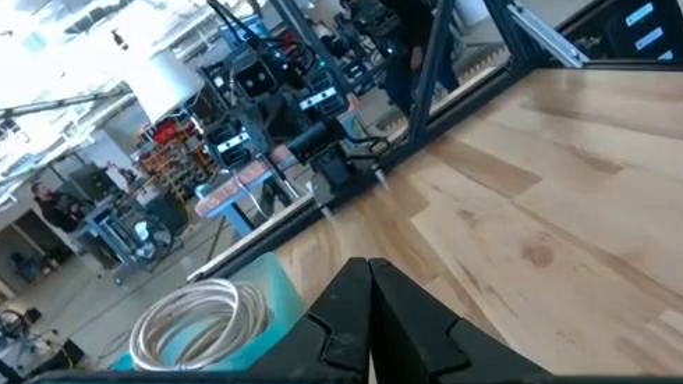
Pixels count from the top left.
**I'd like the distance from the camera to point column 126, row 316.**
That's 418.3cm.

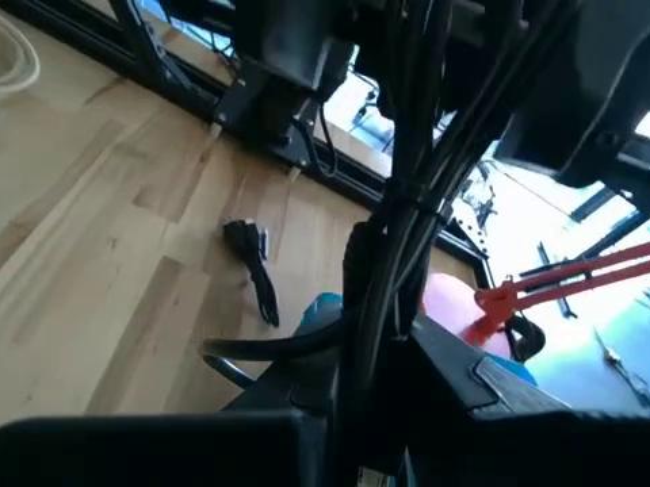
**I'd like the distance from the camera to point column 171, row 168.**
That's 45.0cm.

